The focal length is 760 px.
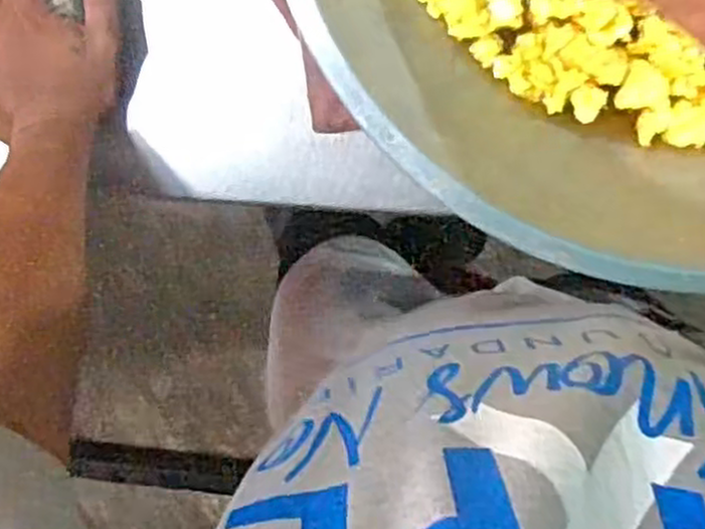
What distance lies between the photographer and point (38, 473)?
0.306m

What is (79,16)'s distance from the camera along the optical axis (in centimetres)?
46.0

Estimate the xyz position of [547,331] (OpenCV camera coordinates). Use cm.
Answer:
(9.0, 2.7, 39.3)

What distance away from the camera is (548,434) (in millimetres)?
291

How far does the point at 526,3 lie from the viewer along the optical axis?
18.15 inches

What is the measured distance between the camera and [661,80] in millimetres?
470

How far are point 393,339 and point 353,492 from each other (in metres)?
0.138

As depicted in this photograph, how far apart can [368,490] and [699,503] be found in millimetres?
114

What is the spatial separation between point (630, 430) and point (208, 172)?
320 mm

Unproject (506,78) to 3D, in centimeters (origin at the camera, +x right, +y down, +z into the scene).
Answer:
(9.3, -11.8, 47.7)

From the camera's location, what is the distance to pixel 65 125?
447mm

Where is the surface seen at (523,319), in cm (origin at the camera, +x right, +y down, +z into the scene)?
(8.4, 2.3, 41.9)

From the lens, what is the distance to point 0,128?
0.474 meters

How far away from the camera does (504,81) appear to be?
18.82 inches

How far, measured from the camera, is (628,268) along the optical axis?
0.414 m
